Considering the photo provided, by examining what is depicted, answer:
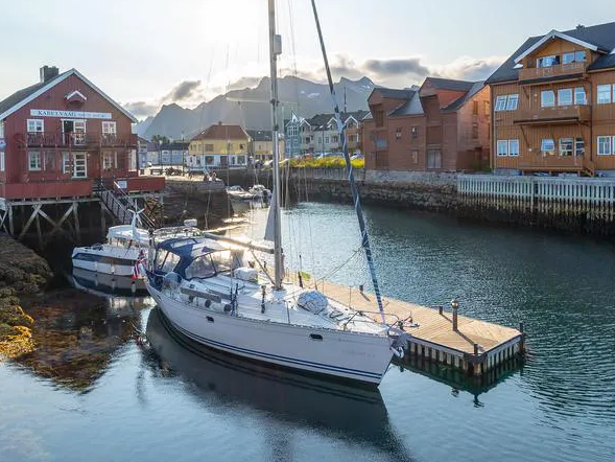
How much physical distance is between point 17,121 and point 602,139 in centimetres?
4549

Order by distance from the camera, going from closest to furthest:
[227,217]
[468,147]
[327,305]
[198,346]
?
[327,305], [198,346], [227,217], [468,147]

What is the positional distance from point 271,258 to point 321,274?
3.02 m

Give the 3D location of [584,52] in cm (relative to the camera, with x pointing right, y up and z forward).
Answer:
(2285, 1473, 4557)

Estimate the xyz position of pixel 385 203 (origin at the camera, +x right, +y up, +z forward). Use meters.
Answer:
(9.26, 3.41, 67.54)

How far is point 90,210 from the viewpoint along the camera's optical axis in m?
46.2

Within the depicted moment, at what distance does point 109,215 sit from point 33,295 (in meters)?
18.3

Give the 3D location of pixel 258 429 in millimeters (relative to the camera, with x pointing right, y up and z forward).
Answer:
(-1207, -4898, 15090)

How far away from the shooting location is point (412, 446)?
549 inches

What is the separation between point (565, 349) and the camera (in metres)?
19.2

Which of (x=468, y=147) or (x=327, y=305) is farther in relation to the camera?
(x=468, y=147)

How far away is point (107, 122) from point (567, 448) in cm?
4271

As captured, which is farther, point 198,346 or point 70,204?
point 70,204

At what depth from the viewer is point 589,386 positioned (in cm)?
1647

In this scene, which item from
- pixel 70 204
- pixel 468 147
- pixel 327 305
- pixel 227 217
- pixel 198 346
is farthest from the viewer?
pixel 468 147

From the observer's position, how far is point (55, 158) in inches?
1759

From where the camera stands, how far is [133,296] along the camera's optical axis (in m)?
28.3

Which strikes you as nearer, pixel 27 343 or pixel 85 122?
pixel 27 343

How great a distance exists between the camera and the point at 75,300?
88.5 ft

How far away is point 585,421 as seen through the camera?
574 inches

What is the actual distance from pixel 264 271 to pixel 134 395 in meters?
6.89

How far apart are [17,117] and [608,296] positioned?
132 feet

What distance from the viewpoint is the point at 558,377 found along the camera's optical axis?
1709cm
